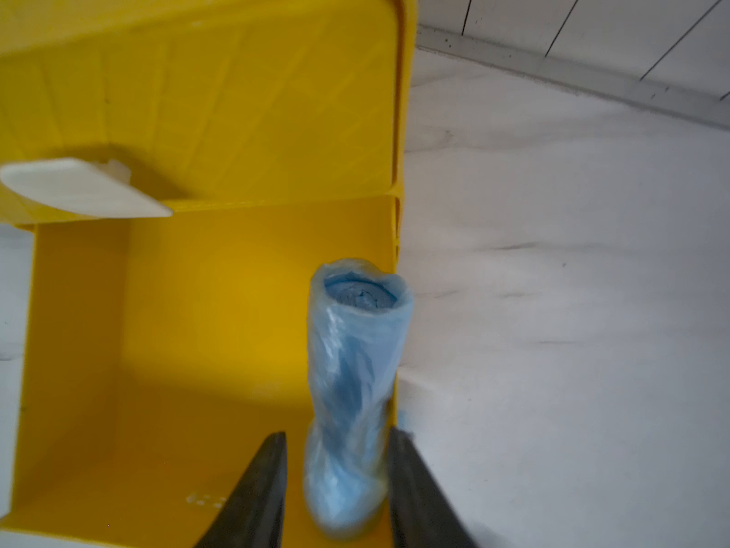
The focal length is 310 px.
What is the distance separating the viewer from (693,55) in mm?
246

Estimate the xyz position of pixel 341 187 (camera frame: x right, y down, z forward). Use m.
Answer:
(-0.008, -0.027, 0.101)

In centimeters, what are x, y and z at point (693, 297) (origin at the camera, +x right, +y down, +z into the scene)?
(23.2, 1.6, 24.2)

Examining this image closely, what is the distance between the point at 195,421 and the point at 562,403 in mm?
255

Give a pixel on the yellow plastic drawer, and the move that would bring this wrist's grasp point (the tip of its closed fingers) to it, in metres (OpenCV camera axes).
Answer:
[193, 331], offset (-0.104, -0.015, 0.096)

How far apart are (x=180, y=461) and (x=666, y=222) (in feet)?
1.225

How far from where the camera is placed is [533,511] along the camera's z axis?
0.746ft

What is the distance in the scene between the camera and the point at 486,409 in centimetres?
24.0

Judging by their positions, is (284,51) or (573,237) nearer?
(284,51)

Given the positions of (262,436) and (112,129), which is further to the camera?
(262,436)

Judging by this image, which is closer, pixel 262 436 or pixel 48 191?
pixel 48 191

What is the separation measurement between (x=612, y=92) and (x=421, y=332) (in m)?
0.244

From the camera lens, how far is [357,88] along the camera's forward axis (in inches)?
2.51

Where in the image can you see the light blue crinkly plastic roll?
[353,380]

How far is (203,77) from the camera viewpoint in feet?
0.191

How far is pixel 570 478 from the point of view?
229 millimetres

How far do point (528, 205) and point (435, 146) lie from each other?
89 mm

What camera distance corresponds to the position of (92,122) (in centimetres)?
6.6
